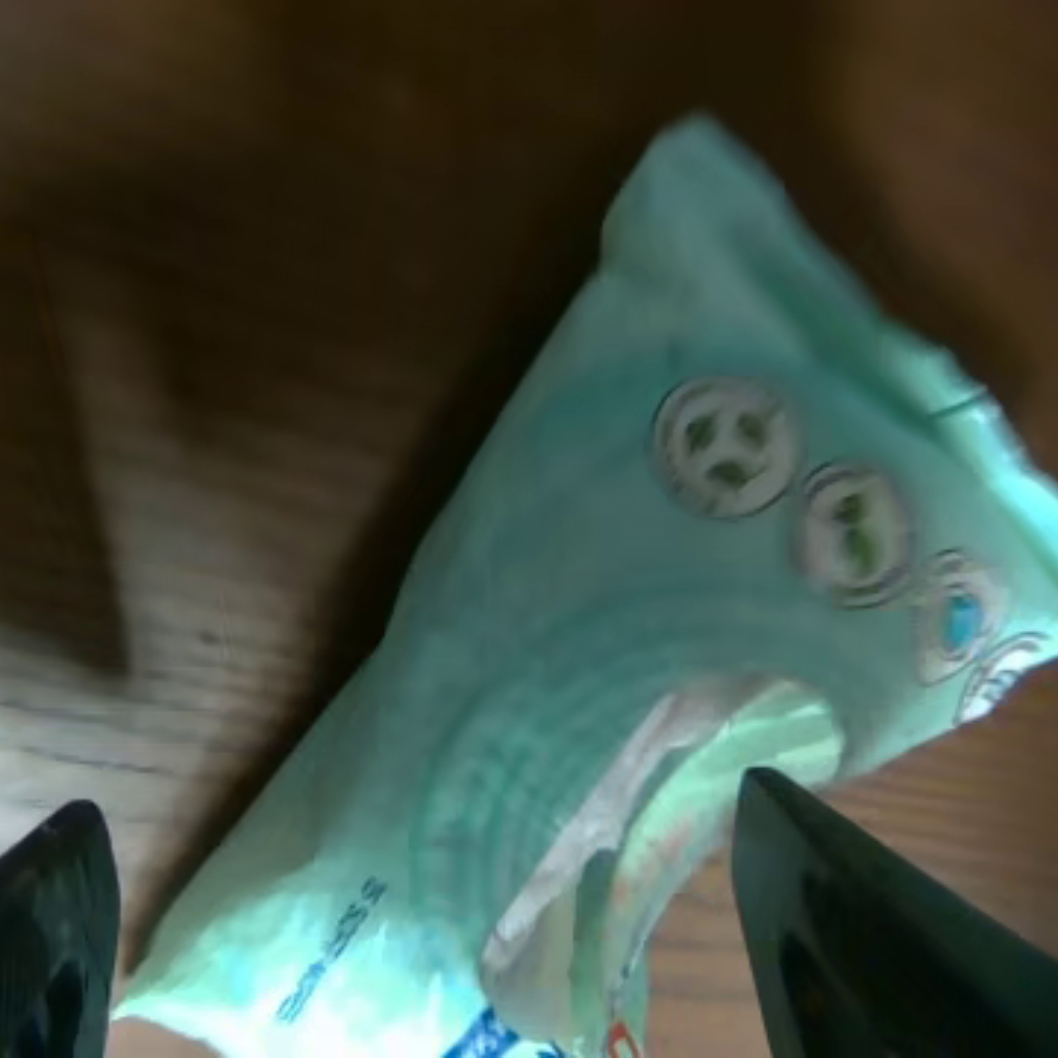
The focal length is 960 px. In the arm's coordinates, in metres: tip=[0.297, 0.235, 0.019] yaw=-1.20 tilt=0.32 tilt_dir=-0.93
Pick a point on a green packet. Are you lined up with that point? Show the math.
Green packet: at (756, 568)
Going straight down, the gripper lands at: (386, 850)
Error right in the picture ≈ 0.035 m
Error up in the picture ≈ 0.030 m
Picture right, in the arm's axes = (cos(yaw), sin(yaw)) = (cos(-1.20), sin(-1.20)) = (0.362, -0.932)
Picture up, in the arm's axes = (-sin(yaw), cos(yaw)) = (0.932, 0.362)
Move = error right × picture right + error up × picture up = 0.035 × (0.362, -0.932) + 0.030 × (0.932, 0.362) = (0.041, -0.022) m
Target = tip + move = (0.297, 0.235) + (0.041, -0.022) = (0.338, 0.213) m
Distance to move = √(0.041² + (-0.022)²) = 0.047 m
Lined up (within 0.02 m)? 0.047 ≥ 0.02, so no
